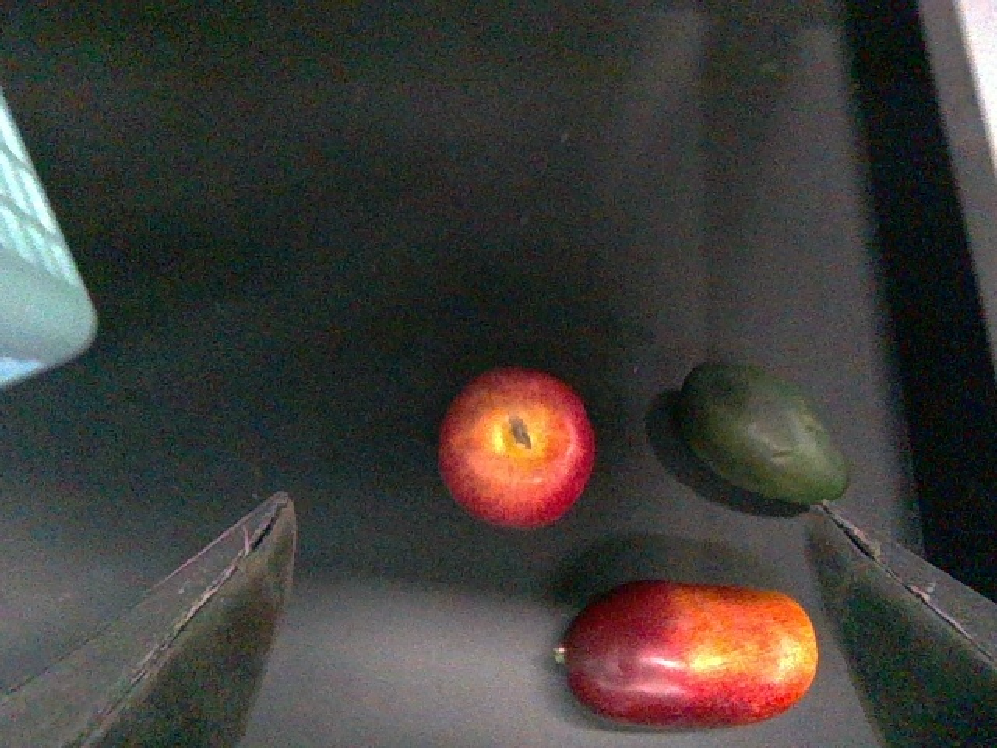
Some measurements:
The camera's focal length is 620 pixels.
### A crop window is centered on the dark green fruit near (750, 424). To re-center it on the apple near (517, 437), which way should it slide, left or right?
left

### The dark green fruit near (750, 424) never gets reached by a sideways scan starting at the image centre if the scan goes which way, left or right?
left

